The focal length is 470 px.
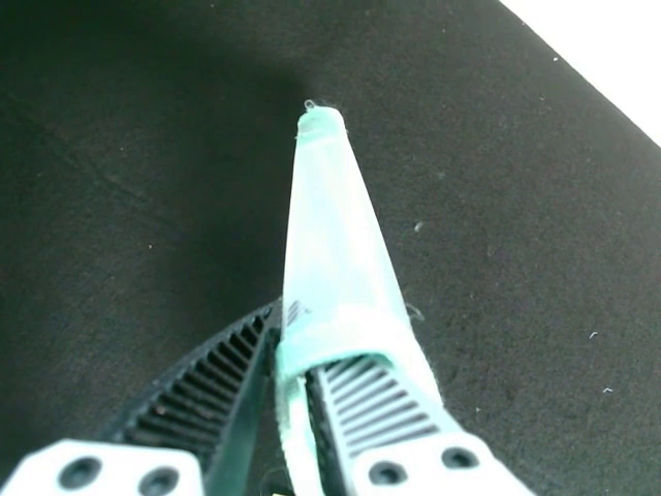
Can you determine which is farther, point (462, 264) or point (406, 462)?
point (462, 264)

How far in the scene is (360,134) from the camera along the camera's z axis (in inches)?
12.28

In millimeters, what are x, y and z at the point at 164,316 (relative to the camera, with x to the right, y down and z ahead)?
(-90, 44, 273)

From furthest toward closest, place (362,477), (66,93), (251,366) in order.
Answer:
(66,93) > (251,366) > (362,477)

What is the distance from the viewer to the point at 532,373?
33.8cm

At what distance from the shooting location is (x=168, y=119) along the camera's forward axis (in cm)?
27.9

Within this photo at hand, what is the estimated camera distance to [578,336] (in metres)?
0.348

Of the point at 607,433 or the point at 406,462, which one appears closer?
the point at 406,462

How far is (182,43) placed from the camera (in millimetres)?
282

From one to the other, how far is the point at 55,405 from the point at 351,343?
0.220m

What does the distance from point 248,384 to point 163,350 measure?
0.186 meters

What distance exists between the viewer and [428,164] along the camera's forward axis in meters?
0.322

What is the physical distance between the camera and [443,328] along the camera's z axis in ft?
1.046

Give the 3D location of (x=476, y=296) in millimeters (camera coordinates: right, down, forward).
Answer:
(110, 38, 328)

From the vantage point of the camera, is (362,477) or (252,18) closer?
(362,477)

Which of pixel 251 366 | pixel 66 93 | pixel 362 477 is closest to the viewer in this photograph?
pixel 362 477

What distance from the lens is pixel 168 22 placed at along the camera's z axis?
28.0cm

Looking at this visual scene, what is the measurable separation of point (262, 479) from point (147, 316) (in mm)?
118

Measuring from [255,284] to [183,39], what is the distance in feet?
0.502

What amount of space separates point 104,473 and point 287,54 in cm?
27.9

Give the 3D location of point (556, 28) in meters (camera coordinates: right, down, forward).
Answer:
(0.171, -0.153, 0.339)

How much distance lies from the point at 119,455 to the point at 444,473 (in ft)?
0.163

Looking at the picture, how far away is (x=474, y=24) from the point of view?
32.9 cm
